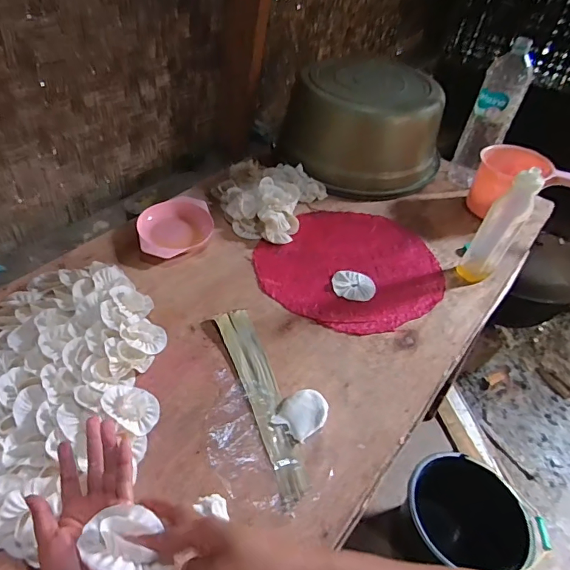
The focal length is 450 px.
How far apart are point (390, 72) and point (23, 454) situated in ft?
3.474

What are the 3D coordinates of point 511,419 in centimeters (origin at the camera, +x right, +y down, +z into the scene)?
(85.3, 51.2, 185.5)

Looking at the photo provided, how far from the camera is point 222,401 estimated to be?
0.641m

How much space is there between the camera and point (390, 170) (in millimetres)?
1077

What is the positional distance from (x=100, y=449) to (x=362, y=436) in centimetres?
35.5

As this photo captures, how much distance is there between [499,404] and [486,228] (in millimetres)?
1268

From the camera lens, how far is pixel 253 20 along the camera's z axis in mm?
1030

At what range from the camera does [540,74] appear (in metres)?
2.094

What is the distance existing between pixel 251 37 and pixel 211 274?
0.607m

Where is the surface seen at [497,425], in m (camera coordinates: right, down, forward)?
(0.788, 0.525, 1.820)

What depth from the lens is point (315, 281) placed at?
33.79 inches

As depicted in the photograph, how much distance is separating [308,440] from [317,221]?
49.4 cm

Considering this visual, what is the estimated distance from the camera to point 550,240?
188.8 centimetres

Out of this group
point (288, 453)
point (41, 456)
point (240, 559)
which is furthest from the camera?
point (288, 453)

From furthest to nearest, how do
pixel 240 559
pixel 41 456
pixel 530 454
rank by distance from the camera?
pixel 530 454
pixel 41 456
pixel 240 559

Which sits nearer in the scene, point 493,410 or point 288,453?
point 288,453

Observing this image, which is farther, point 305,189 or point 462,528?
point 462,528

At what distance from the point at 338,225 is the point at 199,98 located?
1.693 ft

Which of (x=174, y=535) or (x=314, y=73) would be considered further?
(x=314, y=73)

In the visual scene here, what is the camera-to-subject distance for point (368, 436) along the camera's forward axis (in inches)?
25.18

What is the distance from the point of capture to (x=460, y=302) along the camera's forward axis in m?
0.859

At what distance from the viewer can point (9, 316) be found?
661 millimetres

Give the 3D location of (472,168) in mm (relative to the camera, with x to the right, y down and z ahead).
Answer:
(438, -277, 1130)
